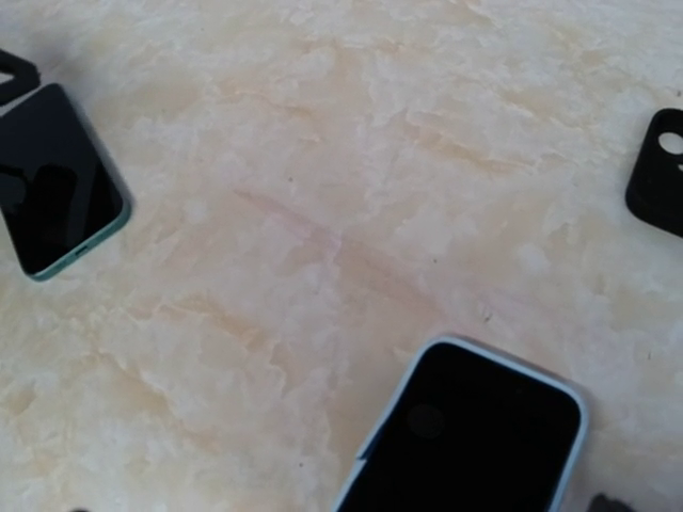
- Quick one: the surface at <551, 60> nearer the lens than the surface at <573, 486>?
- nope
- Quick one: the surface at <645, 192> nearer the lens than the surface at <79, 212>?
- yep
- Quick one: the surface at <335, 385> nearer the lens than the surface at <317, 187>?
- yep
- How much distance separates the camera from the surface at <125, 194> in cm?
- 30.1 centimeters
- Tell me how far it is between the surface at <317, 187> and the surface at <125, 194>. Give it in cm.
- 11.3 centimeters
